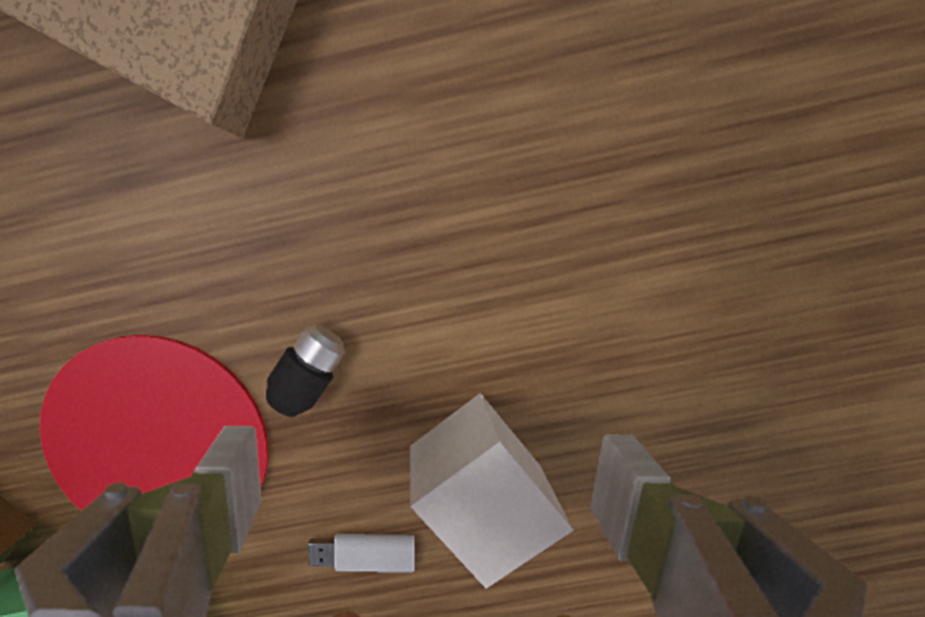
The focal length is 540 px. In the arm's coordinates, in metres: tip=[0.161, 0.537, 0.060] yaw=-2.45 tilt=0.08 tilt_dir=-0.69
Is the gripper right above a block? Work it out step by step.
Block: pixel (483, 493)
Where the gripper would land: (422, 394)
Error right in the picture ≈ 0.021 m
Error up in the picture ≈ -0.019 m
Picture right, in the arm's axes = (cos(yaw), sin(yaw)) = (cos(-2.45), sin(-2.45)) = (-0.770, -0.638)
Picture up, in the arm's axes = (-sin(yaw), cos(yaw)) = (0.638, -0.770)
Move = error right × picture right + error up × picture up = 0.021 × (-0.770, -0.638) + (-0.019) × (0.638, -0.770) = (-0.028, 0.001) m
Goal = tip + move = (0.161, 0.537) + (-0.028, 0.001) = (0.133, 0.538) m
Length of the move = √((-0.028)² + 0.001²) = 0.028 m
Lined up (within 0.02 m)? 0.028 ≥ 0.02, so no
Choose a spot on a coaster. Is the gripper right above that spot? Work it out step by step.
Coaster: pixel (141, 415)
Where the gripper would land: (422, 394)
Error right in the picture ≈ -0.119 m
Error up in the picture ≈ -0.012 m
Picture right, in the arm's axes = (cos(yaw), sin(yaw)) = (cos(-2.45), sin(-2.45)) = (-0.770, -0.638)
Picture up, in the arm's axes = (-sin(yaw), cos(yaw)) = (0.638, -0.770)
Move = error right × picture right + error up × picture up = -0.119 × (-0.770, -0.638) + (-0.012) × (0.638, -0.770) = (0.084, 0.085) m
Goal = tip + move = (0.161, 0.537) + (0.084, 0.085) = (0.245, 0.622) m
Length of the move = √(0.084² + 0.085²) = 0.120 m
Lined up (within 0.02 m)? 0.120 ≥ 0.02, so no
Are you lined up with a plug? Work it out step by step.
Plug: pixel (304, 371)
Where the gripper would land: (422, 394)
Error right in the picture ≈ -0.046 m
Error up in the picture ≈ 0.015 m
Picture right, in the arm's axes = (cos(yaw), sin(yaw)) = (cos(-2.45), sin(-2.45)) = (-0.770, -0.638)
Picture up, in the arm's axes = (-sin(yaw), cos(yaw)) = (0.638, -0.770)
Move = error right × picture right + error up × picture up = -0.046 × (-0.770, -0.638) + 0.015 × (0.638, -0.770) = (0.045, 0.018) m
Goal = tip + move = (0.161, 0.537) + (0.045, 0.018) = (0.206, 0.555) m
Length of the move = √(0.045² + 0.018²) = 0.048 m
Lined up (within 0.02 m)? 0.048 ≥ 0.02, so no
